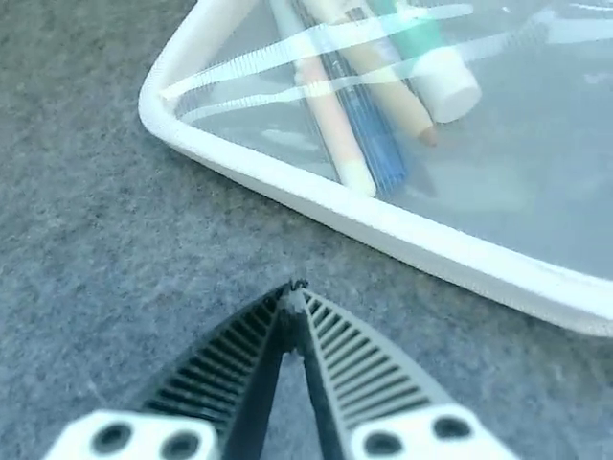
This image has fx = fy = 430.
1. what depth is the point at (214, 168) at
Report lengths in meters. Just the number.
0.192
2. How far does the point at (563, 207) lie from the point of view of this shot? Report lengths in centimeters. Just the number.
16.0
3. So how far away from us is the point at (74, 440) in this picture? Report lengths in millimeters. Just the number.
74
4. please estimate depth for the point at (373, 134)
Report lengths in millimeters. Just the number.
186
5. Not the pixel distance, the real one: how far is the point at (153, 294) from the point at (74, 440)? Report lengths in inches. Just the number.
4.3
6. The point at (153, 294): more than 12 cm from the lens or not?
Yes.
